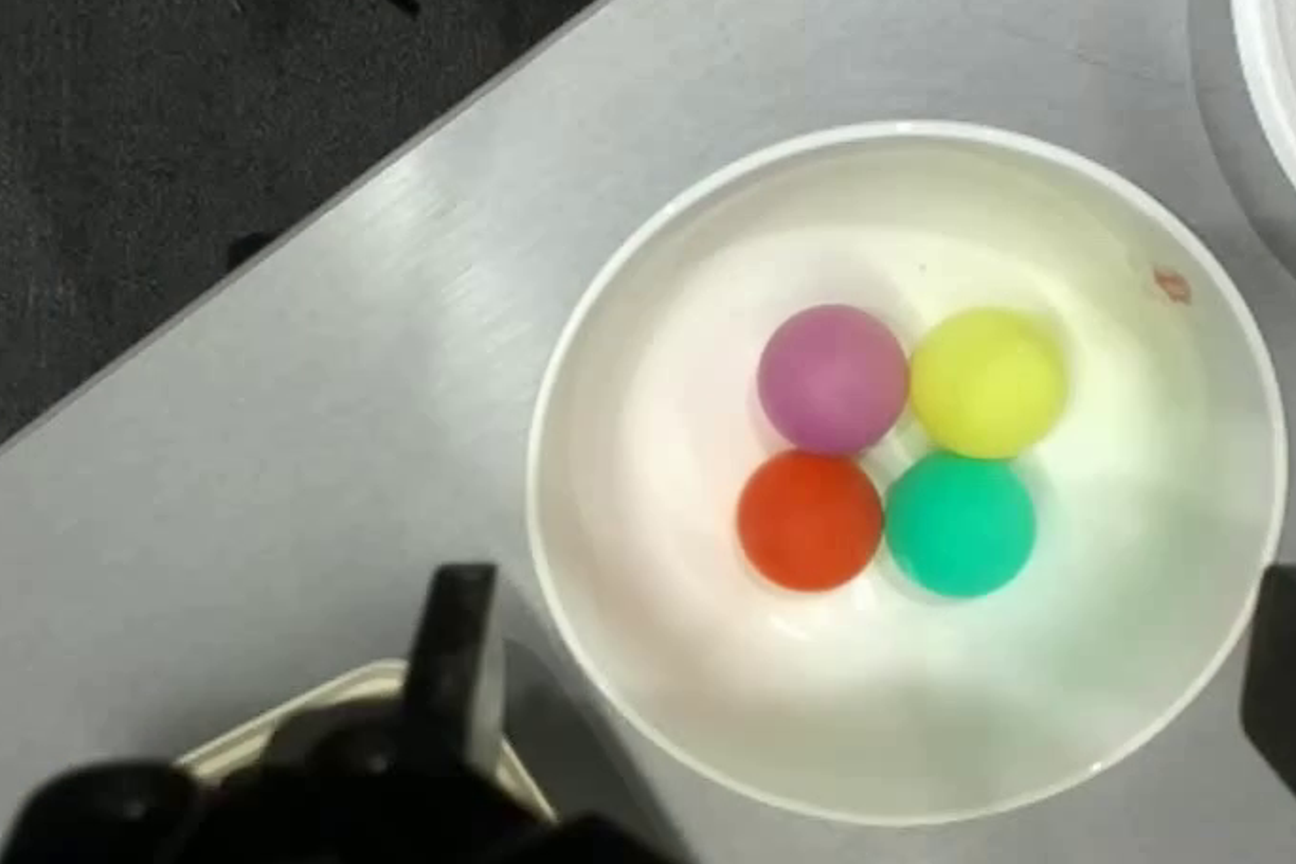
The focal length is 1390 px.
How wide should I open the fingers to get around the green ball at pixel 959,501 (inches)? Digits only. 1.6
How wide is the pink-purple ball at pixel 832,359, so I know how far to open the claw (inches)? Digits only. 1.5
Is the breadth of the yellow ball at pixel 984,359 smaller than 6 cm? Yep
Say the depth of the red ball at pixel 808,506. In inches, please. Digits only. 15.2
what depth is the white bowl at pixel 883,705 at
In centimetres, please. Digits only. 39.7
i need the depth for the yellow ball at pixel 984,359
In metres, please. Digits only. 0.357
